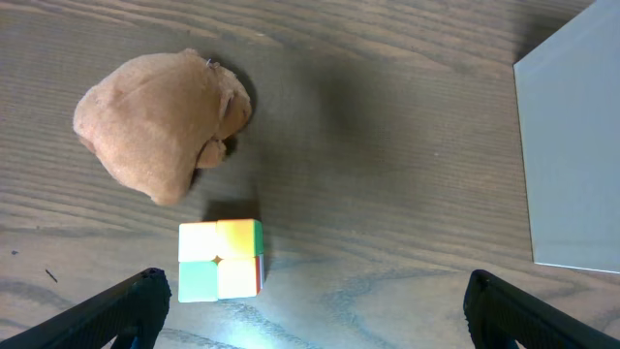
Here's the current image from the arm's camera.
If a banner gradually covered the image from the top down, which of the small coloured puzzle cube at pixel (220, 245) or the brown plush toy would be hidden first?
The brown plush toy
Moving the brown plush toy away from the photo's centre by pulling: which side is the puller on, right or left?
Left
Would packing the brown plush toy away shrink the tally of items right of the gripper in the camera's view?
No
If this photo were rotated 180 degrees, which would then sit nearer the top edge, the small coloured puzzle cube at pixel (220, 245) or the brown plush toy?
The small coloured puzzle cube
